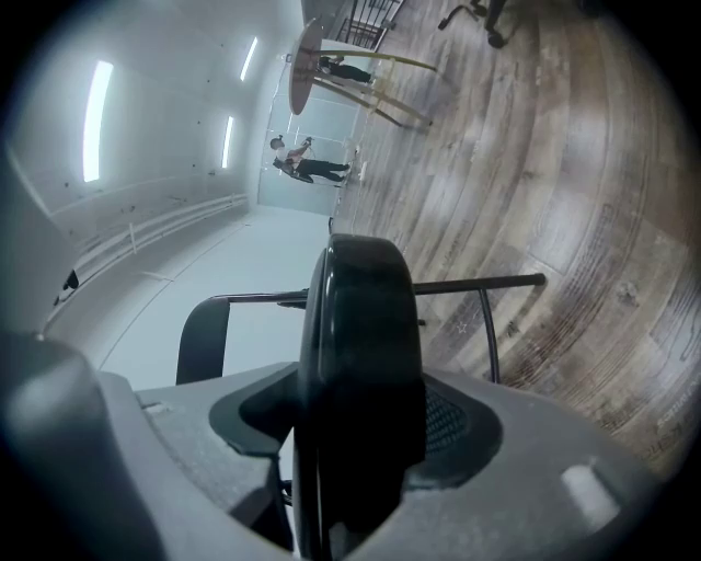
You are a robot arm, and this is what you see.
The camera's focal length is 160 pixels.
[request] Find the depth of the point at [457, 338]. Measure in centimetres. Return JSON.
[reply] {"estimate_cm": 48.0}
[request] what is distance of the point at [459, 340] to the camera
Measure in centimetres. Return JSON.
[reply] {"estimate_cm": 46.9}
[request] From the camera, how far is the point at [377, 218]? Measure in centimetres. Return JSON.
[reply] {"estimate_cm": 136.2}
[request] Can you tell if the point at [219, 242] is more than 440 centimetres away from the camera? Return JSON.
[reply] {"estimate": false}
